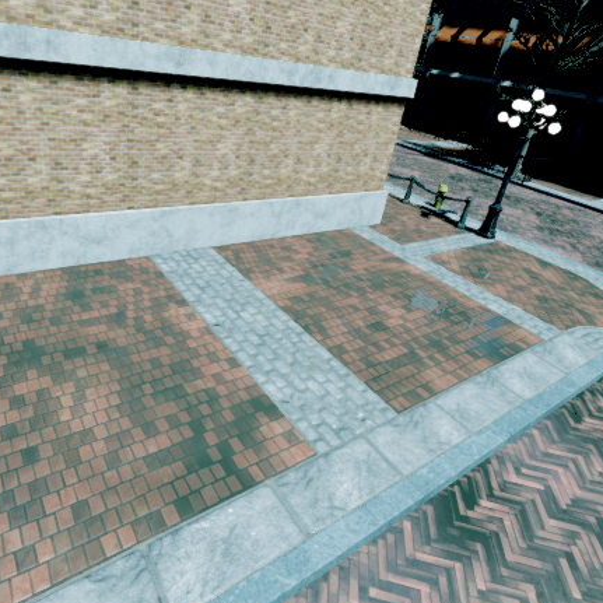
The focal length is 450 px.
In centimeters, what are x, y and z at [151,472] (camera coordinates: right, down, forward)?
(-144, 161, 434)

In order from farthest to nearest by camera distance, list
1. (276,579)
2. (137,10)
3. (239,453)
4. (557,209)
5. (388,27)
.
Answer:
(557,209) > (388,27) > (137,10) > (239,453) > (276,579)

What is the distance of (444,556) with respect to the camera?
4.35 m

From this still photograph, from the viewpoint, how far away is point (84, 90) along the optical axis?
6.13m

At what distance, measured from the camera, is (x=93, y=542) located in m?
3.72

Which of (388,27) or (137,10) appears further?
(388,27)

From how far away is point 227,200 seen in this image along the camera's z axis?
8601 mm

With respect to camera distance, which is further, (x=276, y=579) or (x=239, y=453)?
(x=239, y=453)

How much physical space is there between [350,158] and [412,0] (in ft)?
11.0

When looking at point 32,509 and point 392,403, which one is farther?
point 392,403

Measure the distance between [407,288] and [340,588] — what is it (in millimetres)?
5682

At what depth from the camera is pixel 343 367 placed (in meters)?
6.21

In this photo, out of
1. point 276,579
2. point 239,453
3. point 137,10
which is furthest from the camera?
point 137,10

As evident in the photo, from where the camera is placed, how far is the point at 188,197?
8047mm

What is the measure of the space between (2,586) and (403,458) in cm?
372

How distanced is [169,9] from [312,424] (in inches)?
244

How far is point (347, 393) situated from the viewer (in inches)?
227

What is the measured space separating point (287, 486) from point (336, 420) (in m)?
1.10

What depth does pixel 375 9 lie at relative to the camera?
27.7ft

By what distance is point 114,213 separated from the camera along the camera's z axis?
725cm

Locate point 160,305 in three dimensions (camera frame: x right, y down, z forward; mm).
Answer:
(-2163, 42, 6733)

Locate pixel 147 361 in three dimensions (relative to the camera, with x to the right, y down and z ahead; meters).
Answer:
(-1.95, 0.74, 5.63)

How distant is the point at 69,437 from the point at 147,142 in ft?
15.6
